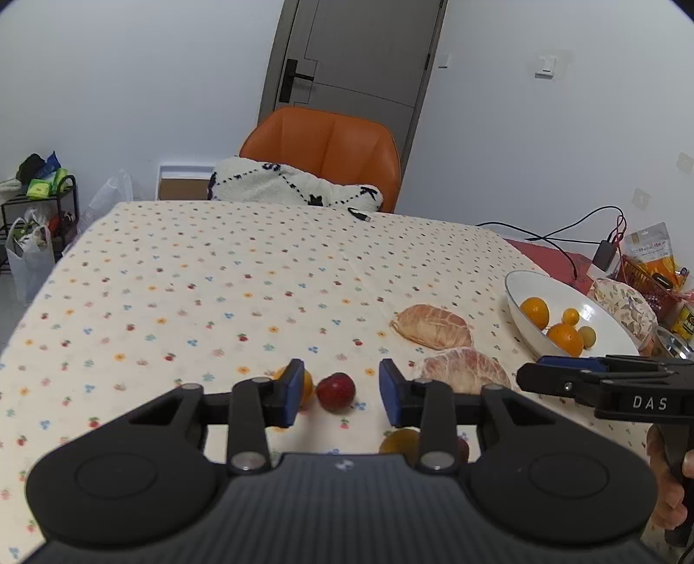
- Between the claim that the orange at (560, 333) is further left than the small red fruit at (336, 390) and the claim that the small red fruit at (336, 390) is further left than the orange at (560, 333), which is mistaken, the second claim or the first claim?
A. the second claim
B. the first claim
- B
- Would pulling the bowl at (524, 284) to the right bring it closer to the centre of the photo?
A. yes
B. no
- B
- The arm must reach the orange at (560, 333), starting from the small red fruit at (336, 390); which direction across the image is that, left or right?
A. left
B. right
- B
